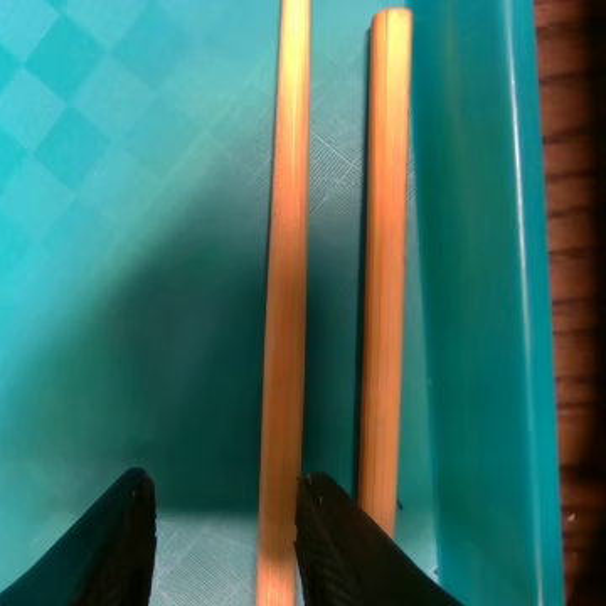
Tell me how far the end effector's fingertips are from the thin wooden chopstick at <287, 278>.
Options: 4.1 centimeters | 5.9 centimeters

4.1 centimeters

